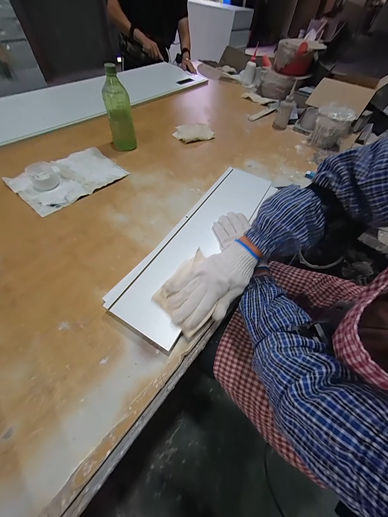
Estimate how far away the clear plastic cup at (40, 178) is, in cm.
52.4
